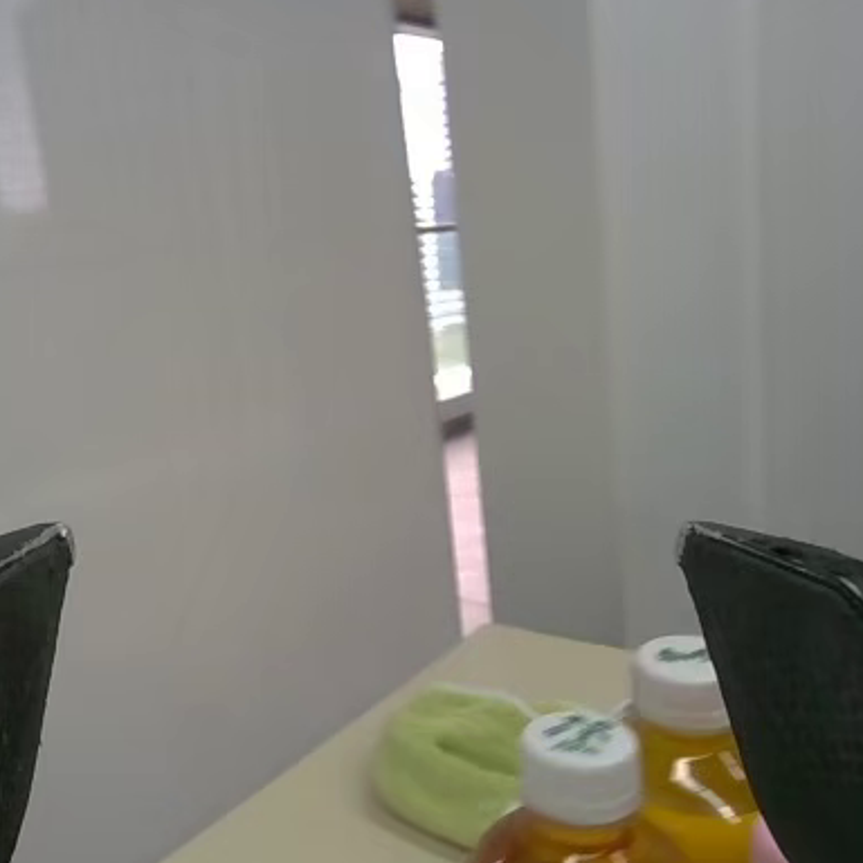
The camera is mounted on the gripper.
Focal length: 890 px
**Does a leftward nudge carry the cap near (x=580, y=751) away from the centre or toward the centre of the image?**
toward the centre

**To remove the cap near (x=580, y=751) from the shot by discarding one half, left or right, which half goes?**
right

